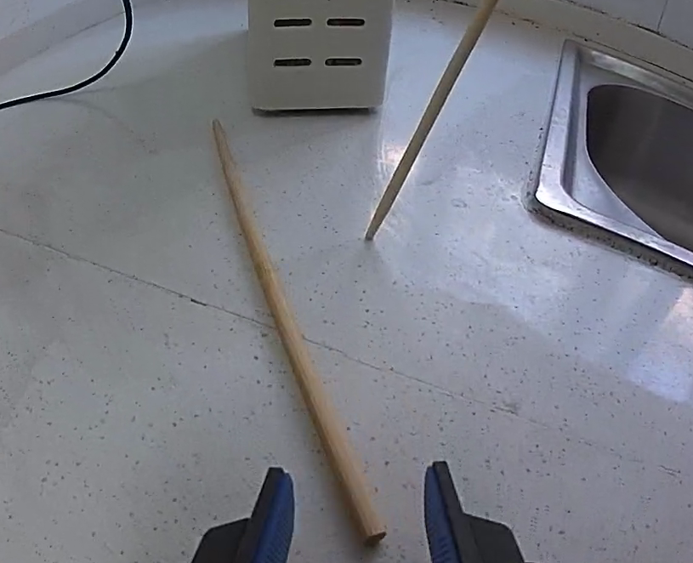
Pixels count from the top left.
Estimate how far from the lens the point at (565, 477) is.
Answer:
About 14.0 cm
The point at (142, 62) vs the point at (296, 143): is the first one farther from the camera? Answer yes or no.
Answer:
Yes
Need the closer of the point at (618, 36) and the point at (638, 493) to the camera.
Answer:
The point at (638, 493)
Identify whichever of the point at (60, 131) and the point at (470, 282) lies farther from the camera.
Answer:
The point at (60, 131)
